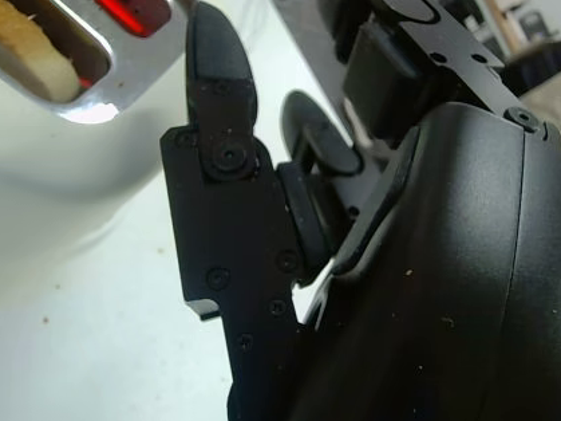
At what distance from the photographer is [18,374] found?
8.52 inches

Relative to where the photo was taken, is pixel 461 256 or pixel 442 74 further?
pixel 442 74

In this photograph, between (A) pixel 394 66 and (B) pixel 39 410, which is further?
(B) pixel 39 410

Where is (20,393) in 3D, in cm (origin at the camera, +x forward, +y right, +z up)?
(21.4, -13.0, -9.1)

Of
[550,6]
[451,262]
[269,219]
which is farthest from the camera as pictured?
[550,6]

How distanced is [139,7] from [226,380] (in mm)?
241

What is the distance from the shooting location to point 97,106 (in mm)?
114

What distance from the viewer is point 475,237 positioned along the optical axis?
0.199ft

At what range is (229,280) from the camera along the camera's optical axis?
0.075 m

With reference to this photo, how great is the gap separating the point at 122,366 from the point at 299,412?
8.68 inches

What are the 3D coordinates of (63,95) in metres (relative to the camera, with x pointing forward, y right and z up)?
(0.116, -0.060, 0.032)

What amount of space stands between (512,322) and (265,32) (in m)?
0.464

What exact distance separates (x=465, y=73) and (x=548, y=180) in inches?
1.25

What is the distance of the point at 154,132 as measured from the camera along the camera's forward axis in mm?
130

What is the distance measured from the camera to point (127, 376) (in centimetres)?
25.1

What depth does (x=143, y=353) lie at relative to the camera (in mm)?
261

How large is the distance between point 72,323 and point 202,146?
202mm

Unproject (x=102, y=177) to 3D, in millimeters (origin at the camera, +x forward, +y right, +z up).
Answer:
(119, -51, 9)

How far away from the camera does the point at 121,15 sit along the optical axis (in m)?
0.159

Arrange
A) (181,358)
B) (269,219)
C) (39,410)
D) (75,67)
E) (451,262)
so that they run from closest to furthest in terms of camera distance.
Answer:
(451,262), (269,219), (75,67), (39,410), (181,358)

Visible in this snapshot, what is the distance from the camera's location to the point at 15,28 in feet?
0.369

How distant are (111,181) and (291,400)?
0.280ft
